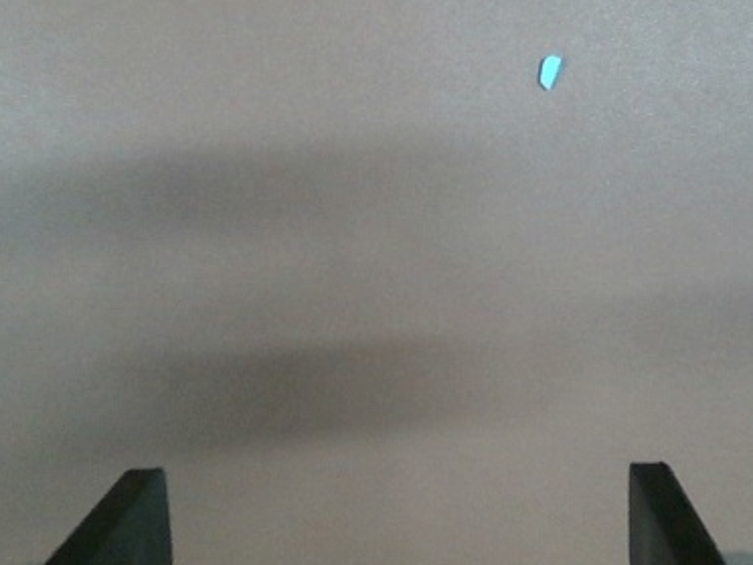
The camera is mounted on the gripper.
The planar move that aligns the end effector with the tiny blue crumb is 5.0 centimeters to the right and 9.1 centimeters up.
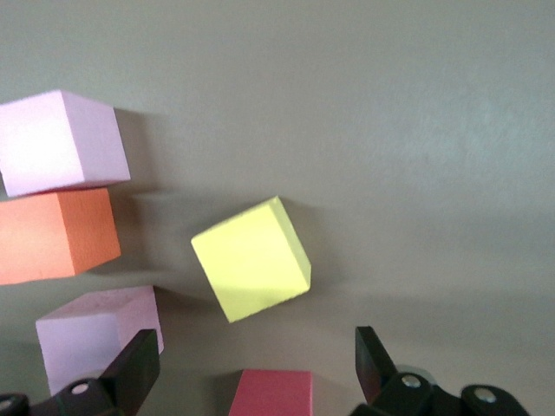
The planar move that aligns the end effector with the dark pink block located at x=266, y=392 is 0.2 centimeters to the right and 9.2 centimeters down.
